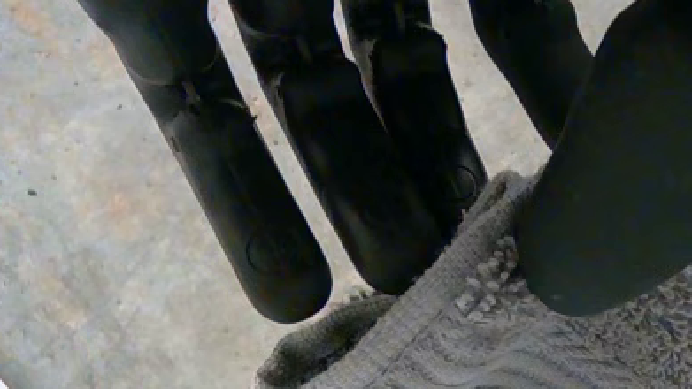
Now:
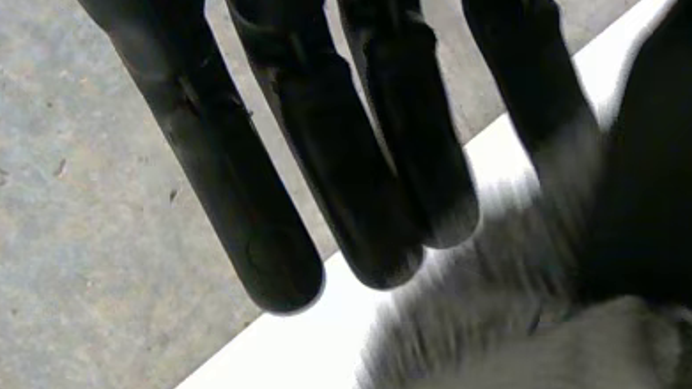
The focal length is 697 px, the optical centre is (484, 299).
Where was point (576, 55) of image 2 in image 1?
out of view
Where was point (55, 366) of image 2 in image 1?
out of view
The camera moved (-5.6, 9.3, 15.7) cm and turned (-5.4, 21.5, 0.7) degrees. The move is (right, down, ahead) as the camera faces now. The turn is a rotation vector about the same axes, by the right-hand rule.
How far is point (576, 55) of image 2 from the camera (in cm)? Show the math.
Match in image 1: out of view, so can't triangulate
Estimated depth ~ 60.0 cm
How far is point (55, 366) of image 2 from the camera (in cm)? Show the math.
Match in image 1: out of view, so can't triangulate
Estimated depth ~ 43.4 cm
